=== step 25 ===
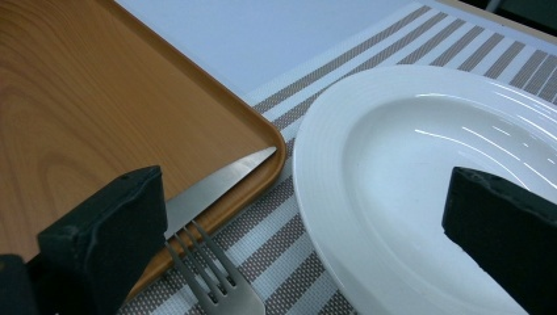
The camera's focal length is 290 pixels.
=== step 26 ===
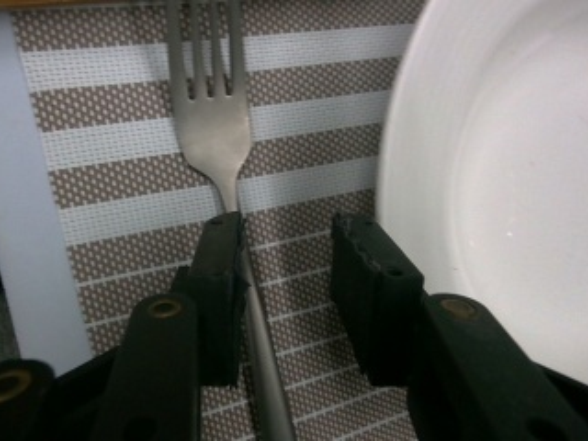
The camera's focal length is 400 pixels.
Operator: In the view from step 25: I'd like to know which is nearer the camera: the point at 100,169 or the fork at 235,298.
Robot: The fork at 235,298, I think.
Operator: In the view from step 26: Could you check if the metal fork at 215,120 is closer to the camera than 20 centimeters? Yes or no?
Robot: yes
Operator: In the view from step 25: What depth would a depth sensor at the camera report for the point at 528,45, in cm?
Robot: Around 32.0 centimeters.
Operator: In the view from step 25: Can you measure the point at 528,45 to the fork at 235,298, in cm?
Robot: About 40.5 centimeters, straight-line.
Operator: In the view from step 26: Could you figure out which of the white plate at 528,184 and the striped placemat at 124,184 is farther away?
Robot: The white plate is the farther one.
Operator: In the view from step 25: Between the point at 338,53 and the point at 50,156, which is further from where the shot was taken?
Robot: It would be the point at 338,53.
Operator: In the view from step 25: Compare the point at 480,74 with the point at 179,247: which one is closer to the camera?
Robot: The point at 179,247 is the nearer one.
